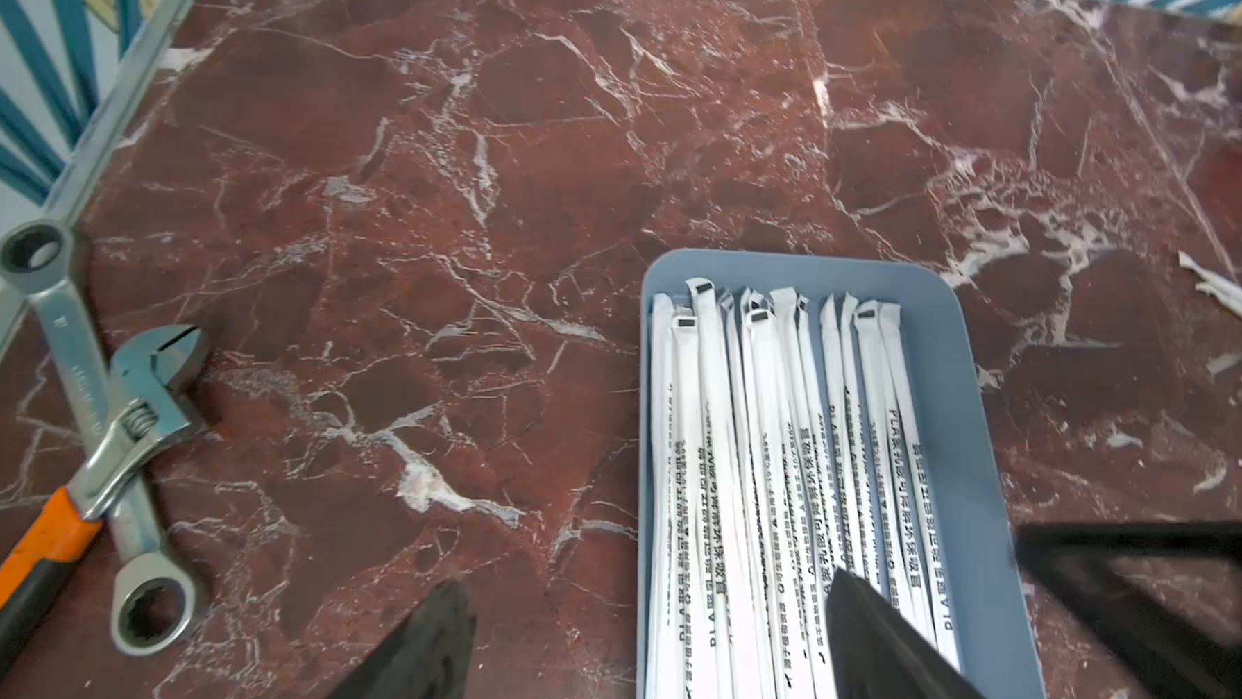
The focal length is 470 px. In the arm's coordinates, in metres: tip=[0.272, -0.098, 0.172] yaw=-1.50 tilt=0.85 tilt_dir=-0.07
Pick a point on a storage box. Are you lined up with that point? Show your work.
Storage box: at (959, 439)
Where the gripper would land if lowered straight down: (602, 553)
Error right in the picture ≈ 0.193 m
Error up in the picture ≈ 0.053 m
Picture right, in the arm's axes = (cos(yaw), sin(yaw)) = (cos(-1.50), sin(-1.50)) = (0.071, -0.997)
Picture up, in the arm's axes = (-sin(yaw), cos(yaw)) = (0.997, 0.071)
Move = error right * picture right + error up * picture up = 0.193 * (0.071, -0.997) + 0.053 * (0.997, 0.071) = (0.067, -0.189) m
Goal = tip + move = (0.272, -0.098) + (0.067, -0.189) = (0.339, -0.287) m
Distance to move = sqrt(0.067^2 + (-0.189)^2) = 0.201 m
Lined up (within 0.02 m)? 0.201 >= 0.02, so no
